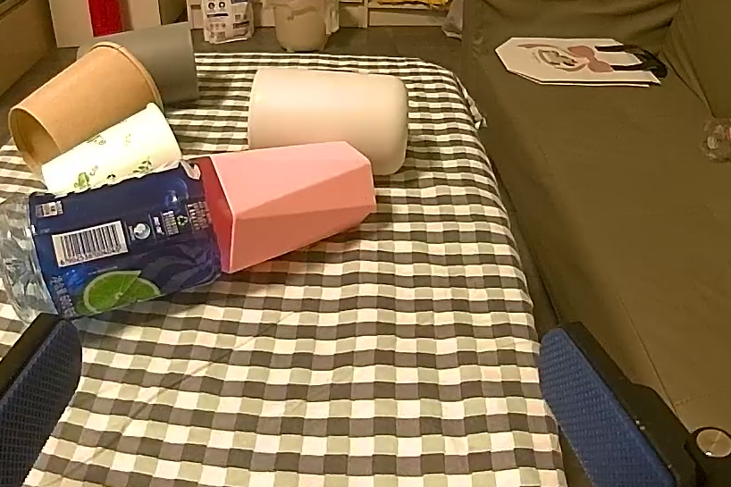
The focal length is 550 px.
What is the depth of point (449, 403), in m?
0.222
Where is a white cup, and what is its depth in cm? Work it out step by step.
Position in the image: (327, 116)
Edge pixels: (248, 110), (407, 127)
Span in the image = sqrt((407 - 248)**2 + (127 - 110)**2) = 160 px
Actual span ~ 10.1 cm
Depth = focal length * actual span / span in the image = 550 * 10.1 / 160 = 34.7 cm
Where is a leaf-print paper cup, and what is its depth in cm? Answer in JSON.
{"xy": [117, 152], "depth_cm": 30.2}
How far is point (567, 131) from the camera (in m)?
0.824
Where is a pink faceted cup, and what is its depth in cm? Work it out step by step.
Position in the image: (296, 201)
Edge pixels: (278, 147), (303, 247)
Span in the image = sqrt((303 - 278)**2 + (247 - 147)**2) = 103 px
Actual span ~ 5.5 cm
Depth = focal length * actual span / span in the image = 550 * 5.5 / 103 = 29.4 cm
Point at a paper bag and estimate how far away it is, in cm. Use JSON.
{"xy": [577, 62], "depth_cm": 102.3}
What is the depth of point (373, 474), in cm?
19.6
